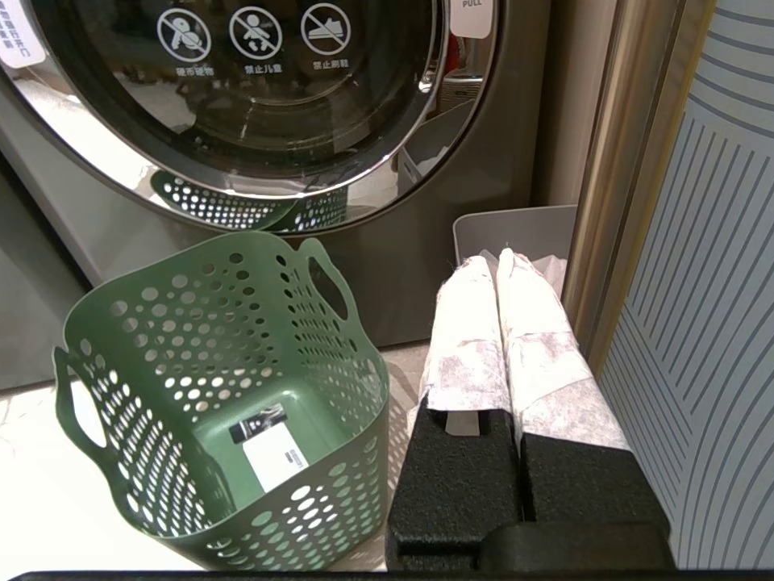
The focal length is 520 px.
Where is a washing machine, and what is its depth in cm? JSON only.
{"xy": [193, 119], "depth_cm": 60.7}
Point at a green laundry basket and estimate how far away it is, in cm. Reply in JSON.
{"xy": [210, 337], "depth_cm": 77.6}
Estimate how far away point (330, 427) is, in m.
0.827
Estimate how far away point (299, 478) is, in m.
0.461
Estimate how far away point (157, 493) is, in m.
0.571
